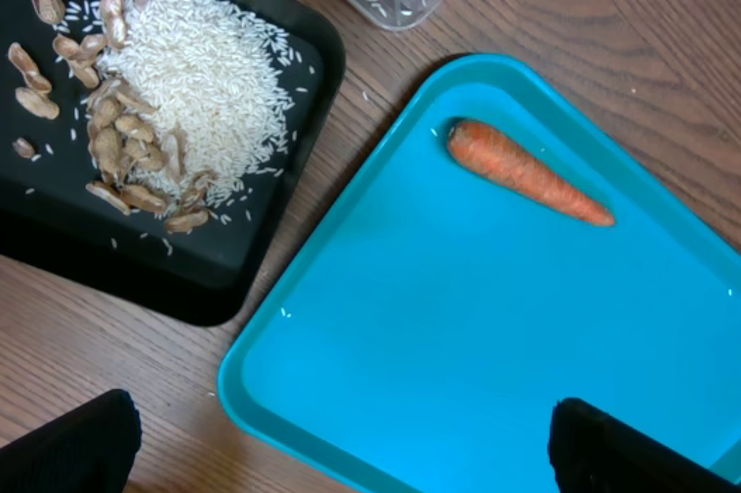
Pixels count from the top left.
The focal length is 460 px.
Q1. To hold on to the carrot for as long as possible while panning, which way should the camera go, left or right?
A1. Right.

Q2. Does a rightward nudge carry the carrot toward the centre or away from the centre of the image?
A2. Away from the centre.

